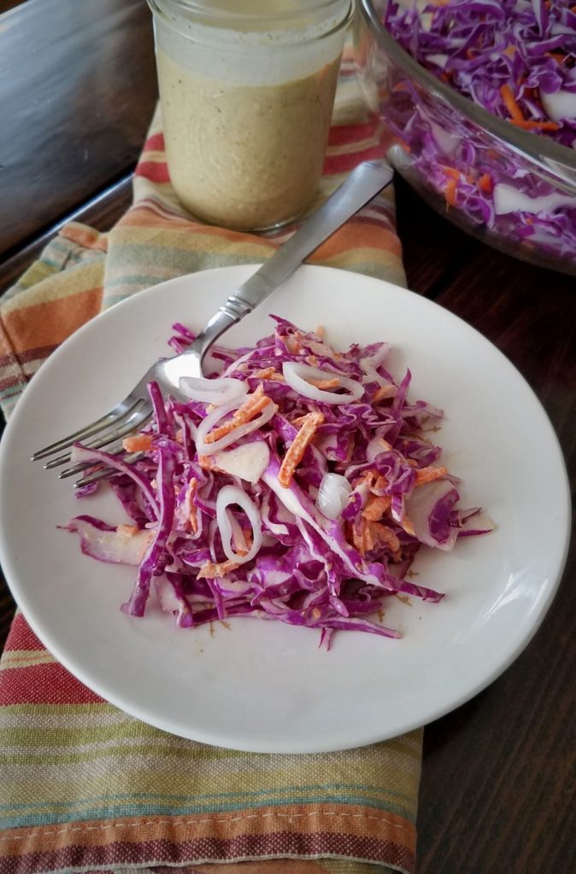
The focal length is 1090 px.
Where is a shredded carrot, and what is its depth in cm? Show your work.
Position in the image: (298, 447)
Edges: (280, 484), (316, 412)
Size in the image = √((316 - 280)² + (484 - 412)²) = 80 px
Real size ≈ 2.7 cm
Depth = focal length × real size / size in the image = 1090 × 2.7 / 80 = 36.8 cm
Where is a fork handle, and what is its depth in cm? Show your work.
Position in the image: (296, 248)
Edges: (185, 353), (384, 162)
Size in the image = √((384 - 185)² + (353 - 162)²) = 276 px
Real size ≈ 11.4 cm
Depth = focal length × real size / size in the image = 1090 × 11.4 / 276 = 45.0 cm
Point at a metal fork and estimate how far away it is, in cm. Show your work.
Position in the image: (218, 323)
Edges: (61, 475), (389, 166)
Size in the image = √((389 - 61)² + (475 - 166)²) = 451 px
Real size ≈ 17.9 cm
Depth = focal length × real size / size in the image = 1090 × 17.9 / 451 = 43.3 cm
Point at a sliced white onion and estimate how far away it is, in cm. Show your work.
Position in the image: (315, 393)
Edges: (282, 371), (361, 397)
Size in the image = √((361 - 282)² + (397 - 371)²) = 83 px
Real size ≈ 2.9 cm
Depth = focal length × real size / size in the image = 1090 × 2.9 / 83 = 38.1 cm
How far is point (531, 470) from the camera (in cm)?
38.7
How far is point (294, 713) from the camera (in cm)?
33.8
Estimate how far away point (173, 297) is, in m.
0.436
